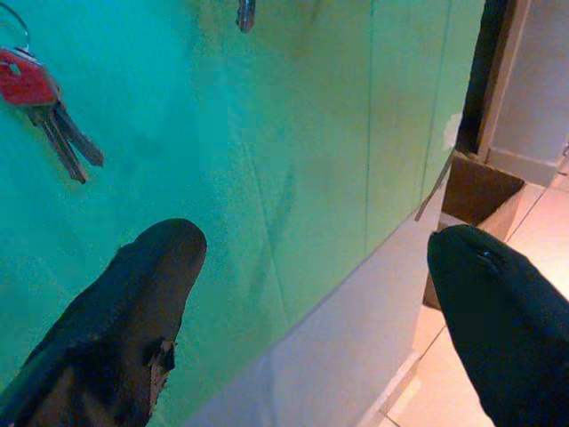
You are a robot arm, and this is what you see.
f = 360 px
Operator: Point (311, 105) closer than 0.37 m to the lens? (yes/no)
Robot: Yes
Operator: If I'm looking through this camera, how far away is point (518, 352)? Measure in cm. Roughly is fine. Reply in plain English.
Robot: The camera is separated from point (518, 352) by 6 cm.
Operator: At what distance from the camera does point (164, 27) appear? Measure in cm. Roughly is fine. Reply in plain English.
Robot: Point (164, 27) has a depth from the camera of 15 cm.
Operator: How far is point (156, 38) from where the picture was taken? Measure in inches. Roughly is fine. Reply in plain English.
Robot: The distance between the lens and point (156, 38) is 6 in.
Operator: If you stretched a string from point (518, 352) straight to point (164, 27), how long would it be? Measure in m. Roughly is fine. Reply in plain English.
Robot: The 3D distance between point (518, 352) and point (164, 27) comes to 0.17 m.
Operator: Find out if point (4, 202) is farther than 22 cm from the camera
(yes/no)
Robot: No
